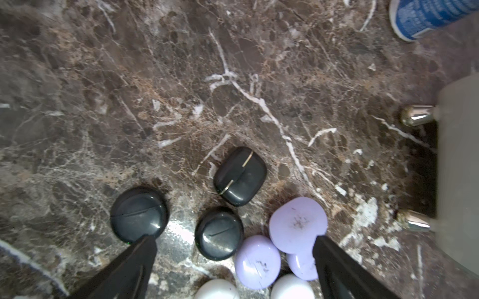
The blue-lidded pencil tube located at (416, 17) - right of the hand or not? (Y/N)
Y
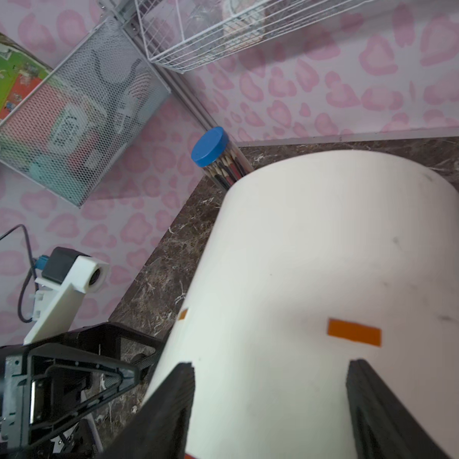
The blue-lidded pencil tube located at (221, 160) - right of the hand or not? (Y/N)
N
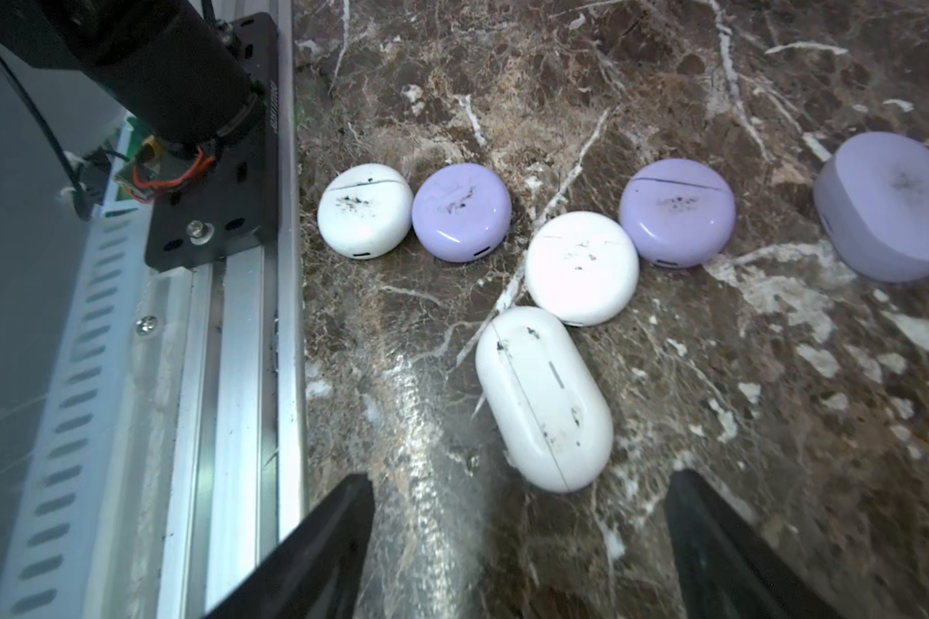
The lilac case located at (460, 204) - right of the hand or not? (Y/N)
N
